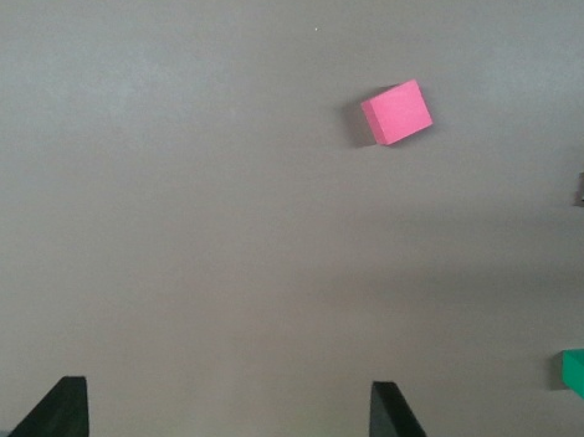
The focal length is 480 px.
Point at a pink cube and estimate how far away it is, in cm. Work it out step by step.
Position in the image: (398, 114)
Edges: (370, 125), (424, 101)
Size in pixels = sqrt((424 - 370)^2 + (125 - 101)^2) = 59 px
Actual size ≈ 6.8 cm
Distance = focal length * actual size / size in pixels = 480 * 6.8 / 59 = 55.3 cm
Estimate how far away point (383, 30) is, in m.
0.619
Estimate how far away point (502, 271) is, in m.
0.674
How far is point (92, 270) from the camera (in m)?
0.689
